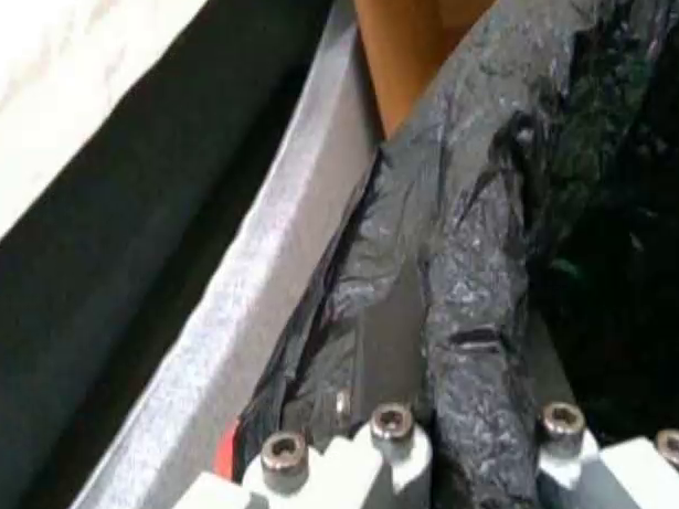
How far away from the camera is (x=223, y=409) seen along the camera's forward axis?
0.42 metres

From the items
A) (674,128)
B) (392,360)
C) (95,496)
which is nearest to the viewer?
(392,360)

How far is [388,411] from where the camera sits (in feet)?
0.31

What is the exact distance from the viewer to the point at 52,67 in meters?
0.34

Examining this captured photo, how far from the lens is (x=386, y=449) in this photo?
9.2cm

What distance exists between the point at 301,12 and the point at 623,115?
0.60 metres

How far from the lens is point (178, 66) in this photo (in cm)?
49.8

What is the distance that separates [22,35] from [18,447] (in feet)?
0.64

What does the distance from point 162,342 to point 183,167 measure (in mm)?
121

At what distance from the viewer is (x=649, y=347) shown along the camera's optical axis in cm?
20.0

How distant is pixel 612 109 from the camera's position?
5.65 inches

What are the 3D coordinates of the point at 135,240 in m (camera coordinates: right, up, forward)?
(-0.162, 0.008, 0.451)

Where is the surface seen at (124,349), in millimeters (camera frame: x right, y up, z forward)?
(-169, -57, 443)

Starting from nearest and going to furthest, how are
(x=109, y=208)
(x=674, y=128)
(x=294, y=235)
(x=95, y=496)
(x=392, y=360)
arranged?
(x=392, y=360) < (x=674, y=128) < (x=95, y=496) < (x=109, y=208) < (x=294, y=235)

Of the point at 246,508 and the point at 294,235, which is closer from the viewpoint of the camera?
the point at 246,508

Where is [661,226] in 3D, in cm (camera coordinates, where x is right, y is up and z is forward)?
(11.3, 0.8, 17.9)

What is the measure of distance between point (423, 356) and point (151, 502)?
0.32m

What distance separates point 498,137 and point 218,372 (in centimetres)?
34.0

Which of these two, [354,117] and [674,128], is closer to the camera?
[674,128]

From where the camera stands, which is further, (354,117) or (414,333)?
(354,117)

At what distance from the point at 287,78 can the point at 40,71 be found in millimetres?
363

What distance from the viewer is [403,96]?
2.456 feet

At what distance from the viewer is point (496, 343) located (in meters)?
0.10
